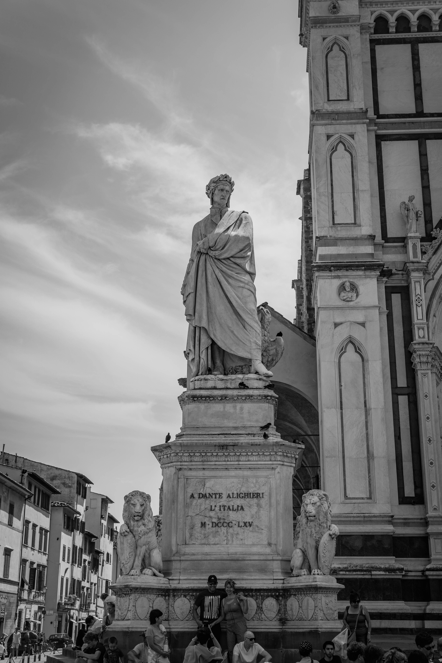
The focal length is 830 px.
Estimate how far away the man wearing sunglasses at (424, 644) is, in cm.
680.1
